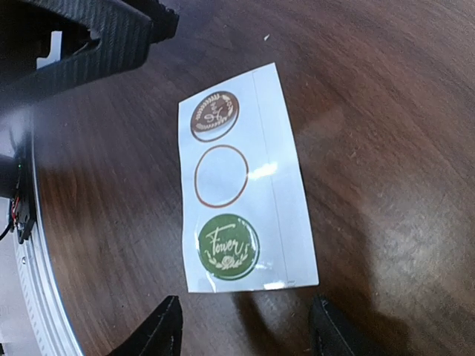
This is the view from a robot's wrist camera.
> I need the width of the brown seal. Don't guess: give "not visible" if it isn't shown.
Just about 0.032 m.
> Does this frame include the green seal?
Yes
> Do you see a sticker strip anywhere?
Yes
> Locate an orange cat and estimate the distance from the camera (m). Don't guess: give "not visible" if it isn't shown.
not visible
